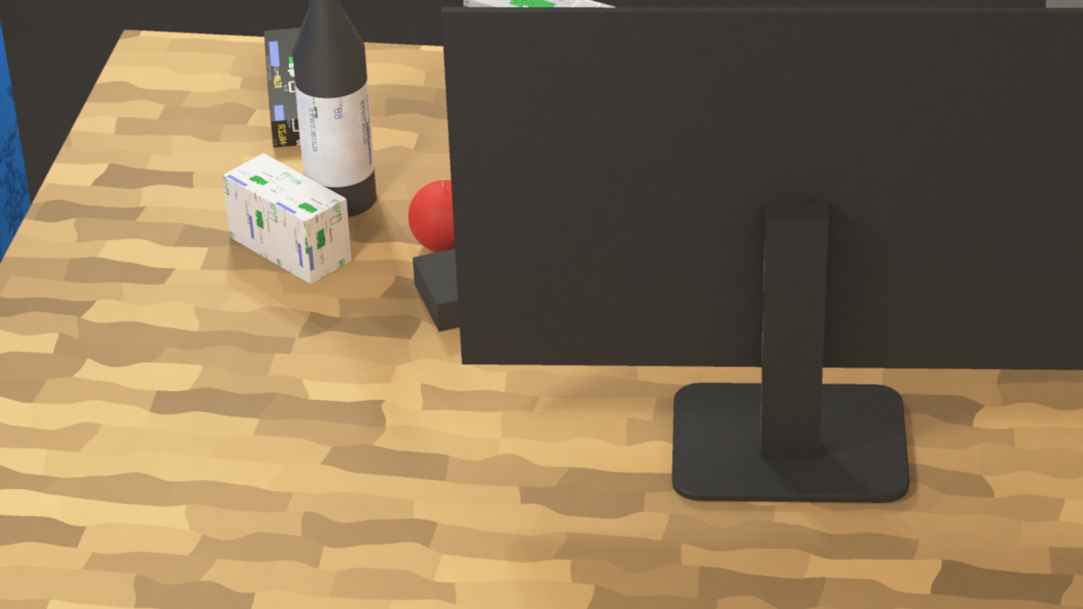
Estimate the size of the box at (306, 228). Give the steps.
Real size ≈ 15.3 cm
Opposite edges: (224, 181), (351, 254)
Size in the image = √((351 − 224)² + (254 − 181)²) = 146 px
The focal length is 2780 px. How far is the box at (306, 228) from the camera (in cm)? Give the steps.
Distance from the camera = focal length × real size ÷ size in the image = 2780 × 15.3 ÷ 146 = 291.3 cm
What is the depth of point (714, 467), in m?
2.588
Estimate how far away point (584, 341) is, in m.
2.562
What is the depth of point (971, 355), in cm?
254.7
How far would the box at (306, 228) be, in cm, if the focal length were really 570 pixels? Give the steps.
Distance from the camera = focal length × real size ÷ size in the image = 570 × 15.3 ÷ 146 = 59.7 cm
